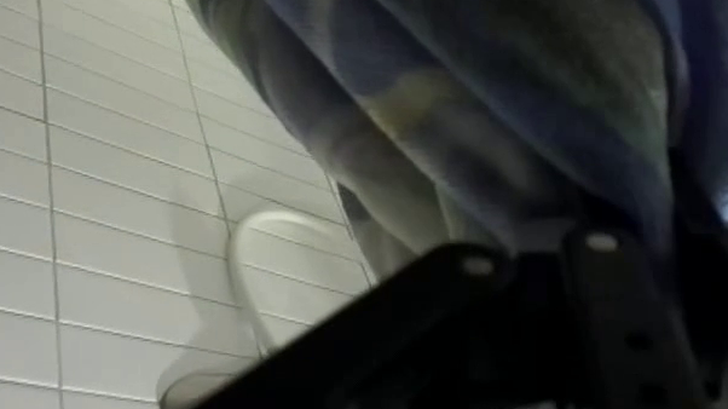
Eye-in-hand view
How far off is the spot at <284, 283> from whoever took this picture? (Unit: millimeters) 1179 millimeters
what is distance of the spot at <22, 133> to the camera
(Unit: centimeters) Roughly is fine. 105 centimeters
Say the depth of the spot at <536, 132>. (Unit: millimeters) 148 millimeters
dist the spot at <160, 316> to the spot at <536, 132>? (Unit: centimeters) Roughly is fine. 88 centimeters
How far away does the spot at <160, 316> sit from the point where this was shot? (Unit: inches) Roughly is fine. 39 inches
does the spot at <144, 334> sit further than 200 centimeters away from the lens nope
